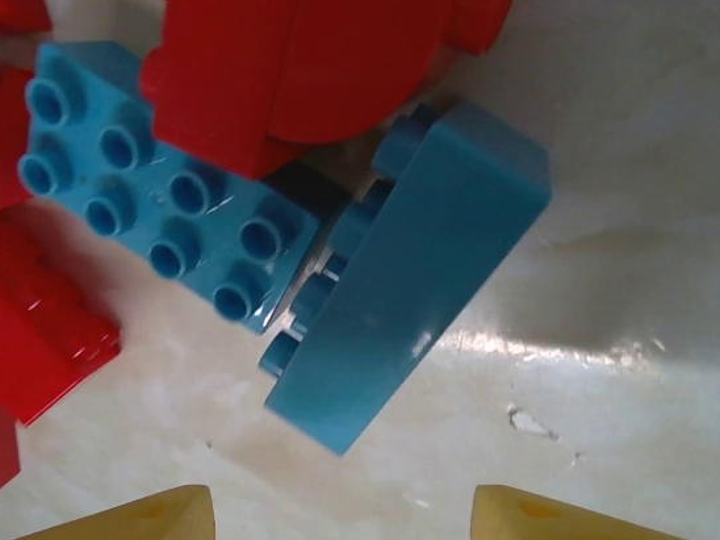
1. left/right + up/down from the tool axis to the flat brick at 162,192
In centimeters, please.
left: 3.6 cm; up: 5.0 cm
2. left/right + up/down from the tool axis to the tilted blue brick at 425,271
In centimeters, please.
right: 1.2 cm; up: 4.4 cm
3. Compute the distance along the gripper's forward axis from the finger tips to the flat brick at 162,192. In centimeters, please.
3.5 cm
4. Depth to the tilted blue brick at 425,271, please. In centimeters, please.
7.9 cm
